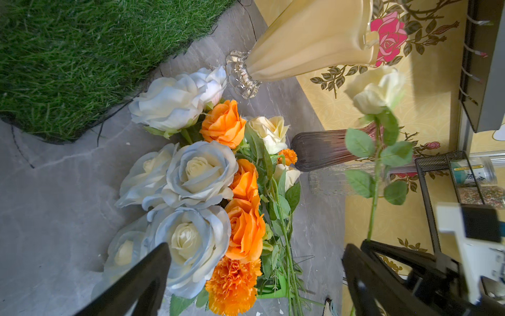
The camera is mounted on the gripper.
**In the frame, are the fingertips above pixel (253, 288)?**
yes

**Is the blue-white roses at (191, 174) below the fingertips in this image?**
no

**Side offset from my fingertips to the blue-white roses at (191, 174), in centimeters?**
left: 6.2 cm

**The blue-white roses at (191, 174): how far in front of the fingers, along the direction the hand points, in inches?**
3.4 in

